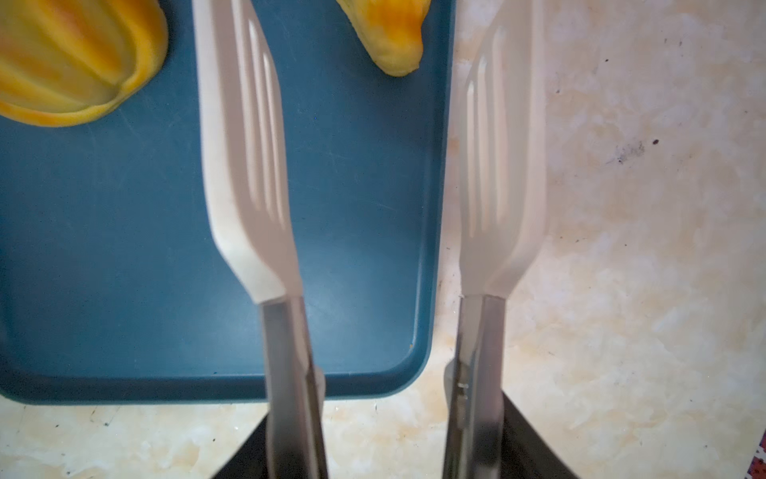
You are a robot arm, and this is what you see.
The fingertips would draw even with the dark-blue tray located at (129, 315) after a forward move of 6.6 cm.
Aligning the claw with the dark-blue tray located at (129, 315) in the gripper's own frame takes 15.7 cm to the left and 2.8 cm down.
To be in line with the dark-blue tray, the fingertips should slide 15.7 cm to the left.
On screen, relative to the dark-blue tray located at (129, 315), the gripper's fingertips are lower.
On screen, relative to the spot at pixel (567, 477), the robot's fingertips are higher.
